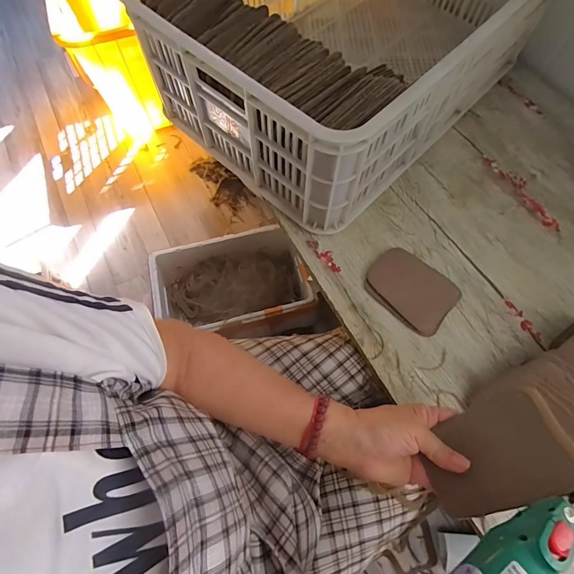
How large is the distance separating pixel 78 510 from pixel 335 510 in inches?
13.05

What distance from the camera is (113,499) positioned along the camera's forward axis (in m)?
0.202

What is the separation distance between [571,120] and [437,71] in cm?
44.4

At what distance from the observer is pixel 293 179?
1.660 ft

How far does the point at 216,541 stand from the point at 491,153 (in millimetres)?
707

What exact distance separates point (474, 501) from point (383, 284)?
0.913 ft

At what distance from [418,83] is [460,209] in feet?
0.805

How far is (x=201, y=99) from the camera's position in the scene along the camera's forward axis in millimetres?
537

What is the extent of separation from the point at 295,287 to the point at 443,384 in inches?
26.26

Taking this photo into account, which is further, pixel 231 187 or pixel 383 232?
pixel 231 187

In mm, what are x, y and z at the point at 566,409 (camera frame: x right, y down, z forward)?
(312, 137, 403)

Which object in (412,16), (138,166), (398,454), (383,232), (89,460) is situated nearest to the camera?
(89,460)

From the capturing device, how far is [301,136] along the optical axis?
0.414m

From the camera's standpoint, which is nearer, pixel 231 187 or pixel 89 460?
pixel 89 460

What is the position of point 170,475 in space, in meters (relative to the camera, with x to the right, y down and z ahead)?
(-0.068, 0.110, 0.211)

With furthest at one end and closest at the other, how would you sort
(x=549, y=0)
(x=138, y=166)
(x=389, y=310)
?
(x=138, y=166)
(x=549, y=0)
(x=389, y=310)

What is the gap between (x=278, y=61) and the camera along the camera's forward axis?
0.463 metres

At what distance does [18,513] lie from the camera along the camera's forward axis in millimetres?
159

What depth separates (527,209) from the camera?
23.20 inches

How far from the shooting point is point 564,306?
51.4 cm

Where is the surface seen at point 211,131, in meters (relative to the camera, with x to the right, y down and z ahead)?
(-0.124, -0.254, 0.592)

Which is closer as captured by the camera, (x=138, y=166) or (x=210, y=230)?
(x=210, y=230)

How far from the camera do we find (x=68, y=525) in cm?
18.2
